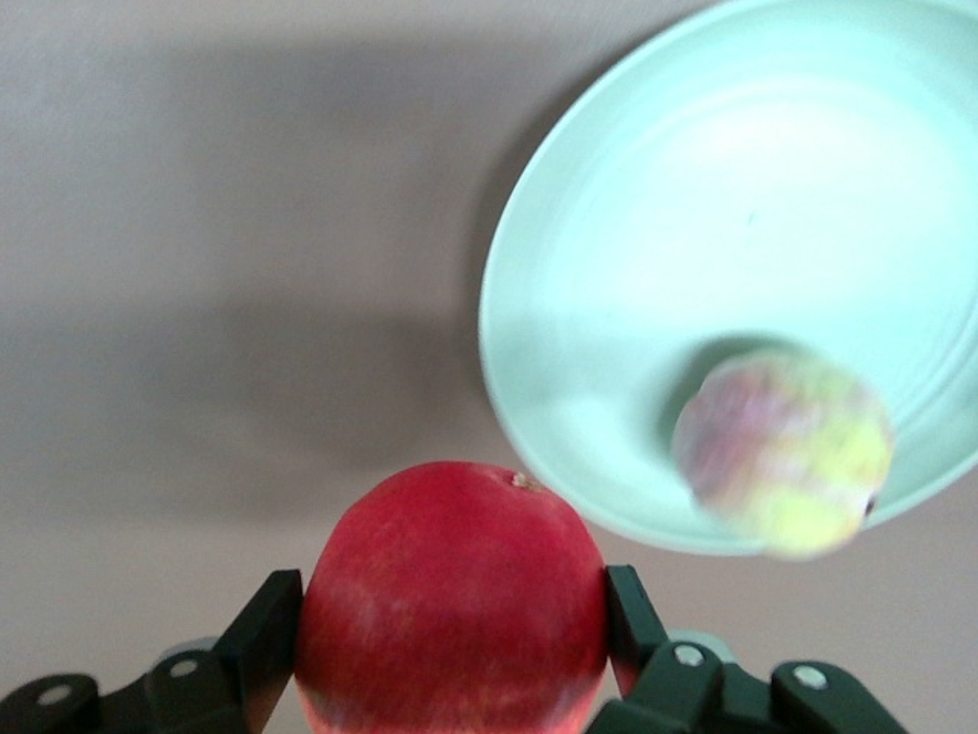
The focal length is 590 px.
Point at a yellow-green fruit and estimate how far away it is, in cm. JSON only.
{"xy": [786, 450], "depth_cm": 20.4}
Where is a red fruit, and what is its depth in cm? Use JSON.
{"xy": [453, 589], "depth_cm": 11.7}
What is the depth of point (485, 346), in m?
0.240
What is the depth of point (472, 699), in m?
0.110
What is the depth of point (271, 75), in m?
0.216
